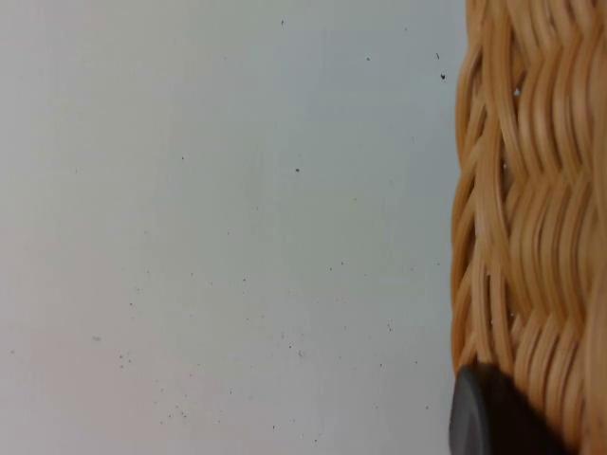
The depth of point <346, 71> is 27.1 cm.
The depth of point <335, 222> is 26.7 cm.
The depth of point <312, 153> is 26.3 cm.
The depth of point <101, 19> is 23.2 cm.
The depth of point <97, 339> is 22.6 cm.
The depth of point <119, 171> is 23.2 cm.
